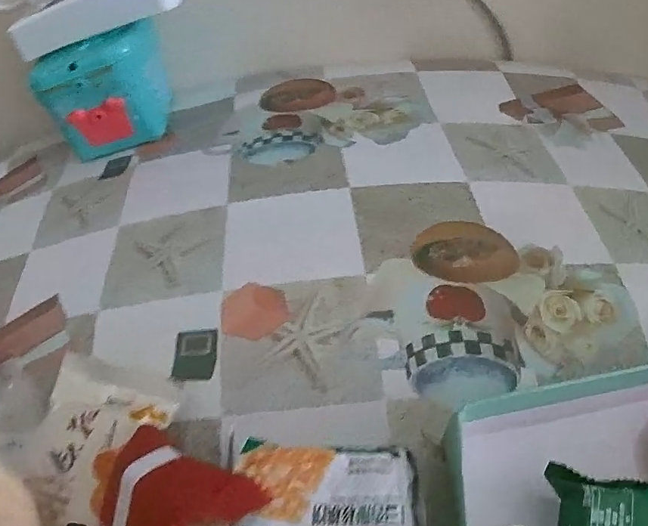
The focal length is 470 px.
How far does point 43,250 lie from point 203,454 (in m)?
0.17

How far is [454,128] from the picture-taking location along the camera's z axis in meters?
0.28

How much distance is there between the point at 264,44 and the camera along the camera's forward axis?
32.9 centimetres

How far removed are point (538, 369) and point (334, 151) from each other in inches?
6.53

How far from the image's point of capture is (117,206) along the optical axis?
26.3 centimetres

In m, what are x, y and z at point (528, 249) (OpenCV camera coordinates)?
(0.101, -0.012, 0.217)

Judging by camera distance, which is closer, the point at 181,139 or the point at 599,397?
the point at 599,397

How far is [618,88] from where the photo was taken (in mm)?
317

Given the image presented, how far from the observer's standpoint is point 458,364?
0.590ft

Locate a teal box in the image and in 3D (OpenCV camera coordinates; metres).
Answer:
(102, 85), at (-0.131, -0.120, 0.254)

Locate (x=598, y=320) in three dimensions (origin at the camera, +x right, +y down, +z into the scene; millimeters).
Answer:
(127, 18, 189)

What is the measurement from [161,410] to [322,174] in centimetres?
15.4

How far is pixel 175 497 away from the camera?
11.3 centimetres

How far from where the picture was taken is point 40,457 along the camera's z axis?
5.79 inches

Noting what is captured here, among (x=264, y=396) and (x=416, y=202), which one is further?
(x=416, y=202)

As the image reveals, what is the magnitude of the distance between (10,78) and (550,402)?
418 mm

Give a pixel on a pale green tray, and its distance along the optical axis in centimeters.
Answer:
(457, 463), 12.9 centimeters

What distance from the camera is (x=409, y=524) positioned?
12.2cm

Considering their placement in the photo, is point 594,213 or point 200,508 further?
point 594,213
